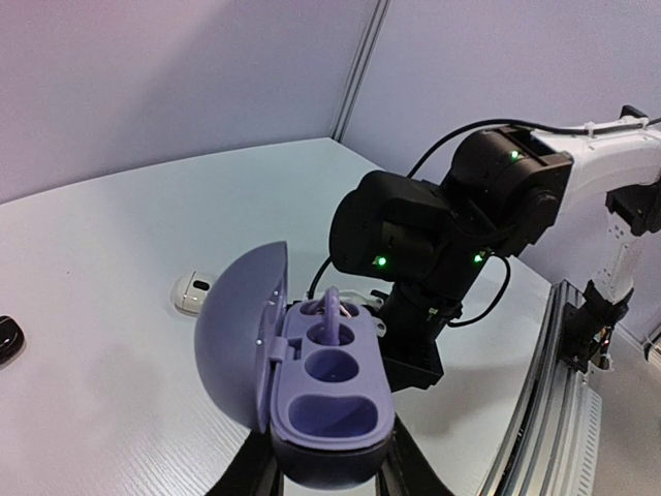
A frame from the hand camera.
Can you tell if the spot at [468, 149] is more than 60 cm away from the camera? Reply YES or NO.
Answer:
NO
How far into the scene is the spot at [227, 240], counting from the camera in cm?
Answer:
Roughly 48.9 cm.
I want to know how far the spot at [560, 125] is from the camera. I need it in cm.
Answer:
Around 63.0 cm.
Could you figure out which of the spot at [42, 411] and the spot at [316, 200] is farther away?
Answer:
The spot at [316, 200] is more distant.
